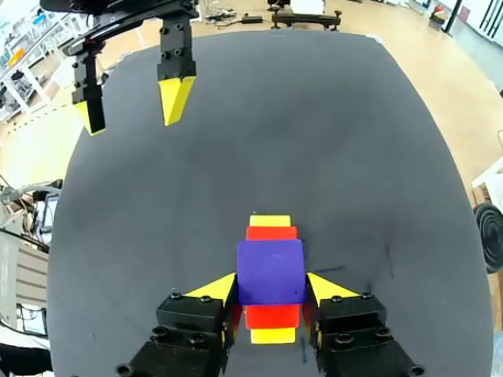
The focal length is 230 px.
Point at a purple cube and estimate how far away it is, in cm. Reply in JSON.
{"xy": [269, 265], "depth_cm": 10.4}
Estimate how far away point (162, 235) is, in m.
0.251
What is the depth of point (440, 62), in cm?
191.9
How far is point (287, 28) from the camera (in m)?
1.984
